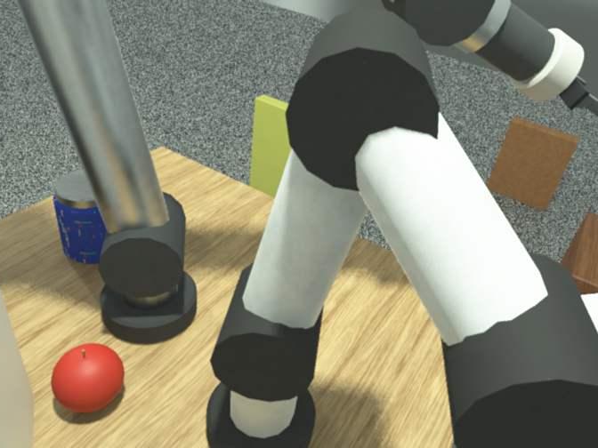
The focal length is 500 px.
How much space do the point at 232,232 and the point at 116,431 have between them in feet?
1.179

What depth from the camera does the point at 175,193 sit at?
0.881 m

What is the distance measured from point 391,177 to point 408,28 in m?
0.112

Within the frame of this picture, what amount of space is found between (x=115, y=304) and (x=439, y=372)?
1.338 feet

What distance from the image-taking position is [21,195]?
81.39 inches

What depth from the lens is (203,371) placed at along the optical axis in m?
0.592

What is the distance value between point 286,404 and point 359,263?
343 mm

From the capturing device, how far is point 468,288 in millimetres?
260

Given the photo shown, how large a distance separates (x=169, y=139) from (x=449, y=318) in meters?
2.484

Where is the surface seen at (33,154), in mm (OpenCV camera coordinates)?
(-1197, -315, 2324)

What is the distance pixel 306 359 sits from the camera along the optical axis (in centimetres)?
39.8

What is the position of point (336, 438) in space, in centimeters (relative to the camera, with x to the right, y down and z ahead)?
(4.1, 23.2, 54.0)

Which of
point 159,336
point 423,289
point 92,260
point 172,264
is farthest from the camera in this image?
point 92,260

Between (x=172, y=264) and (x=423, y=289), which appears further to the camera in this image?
(x=172, y=264)

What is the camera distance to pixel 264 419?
0.476m

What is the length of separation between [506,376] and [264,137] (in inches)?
71.26

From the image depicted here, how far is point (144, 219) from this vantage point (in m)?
0.538

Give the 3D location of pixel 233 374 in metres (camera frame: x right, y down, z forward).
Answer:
(-0.054, 0.125, 0.421)

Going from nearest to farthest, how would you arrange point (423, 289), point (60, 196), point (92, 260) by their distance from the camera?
point (423, 289)
point (60, 196)
point (92, 260)

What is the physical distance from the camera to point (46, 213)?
0.796 metres

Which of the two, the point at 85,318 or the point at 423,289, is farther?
the point at 85,318

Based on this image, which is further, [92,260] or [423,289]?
[92,260]

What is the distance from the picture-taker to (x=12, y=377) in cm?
45.5
